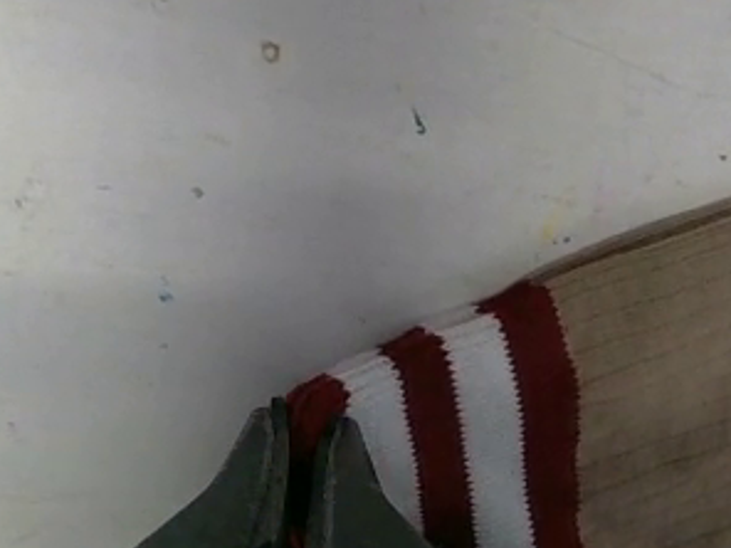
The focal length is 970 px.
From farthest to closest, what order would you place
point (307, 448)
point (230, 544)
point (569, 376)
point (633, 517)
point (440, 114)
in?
point (633, 517)
point (569, 376)
point (440, 114)
point (307, 448)
point (230, 544)

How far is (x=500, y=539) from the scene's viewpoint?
7.11 inches

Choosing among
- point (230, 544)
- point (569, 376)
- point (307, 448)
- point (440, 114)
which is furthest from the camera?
point (569, 376)

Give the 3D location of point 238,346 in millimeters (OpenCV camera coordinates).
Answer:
(-21, 12, 156)

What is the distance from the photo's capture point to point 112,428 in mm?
154

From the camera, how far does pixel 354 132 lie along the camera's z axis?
14.8cm

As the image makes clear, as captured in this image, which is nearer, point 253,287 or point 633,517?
point 253,287

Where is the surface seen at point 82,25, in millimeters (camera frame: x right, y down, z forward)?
(-38, -33, 130)

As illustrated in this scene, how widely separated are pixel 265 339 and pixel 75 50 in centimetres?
5.3

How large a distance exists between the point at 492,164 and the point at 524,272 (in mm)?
21

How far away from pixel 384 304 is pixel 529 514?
0.053 m

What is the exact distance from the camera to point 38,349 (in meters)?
0.145

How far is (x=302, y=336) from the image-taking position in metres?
0.159

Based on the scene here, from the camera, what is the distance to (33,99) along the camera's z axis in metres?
0.131

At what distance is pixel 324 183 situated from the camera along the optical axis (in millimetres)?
150

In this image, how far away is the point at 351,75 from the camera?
144 millimetres

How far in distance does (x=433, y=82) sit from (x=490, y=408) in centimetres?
5.8

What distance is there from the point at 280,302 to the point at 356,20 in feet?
0.148

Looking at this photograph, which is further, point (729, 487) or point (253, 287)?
point (729, 487)

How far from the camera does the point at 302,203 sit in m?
0.150

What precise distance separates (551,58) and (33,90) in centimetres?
7.8

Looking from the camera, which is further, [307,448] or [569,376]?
[569,376]

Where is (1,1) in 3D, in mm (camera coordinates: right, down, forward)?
(-47, -35, 125)
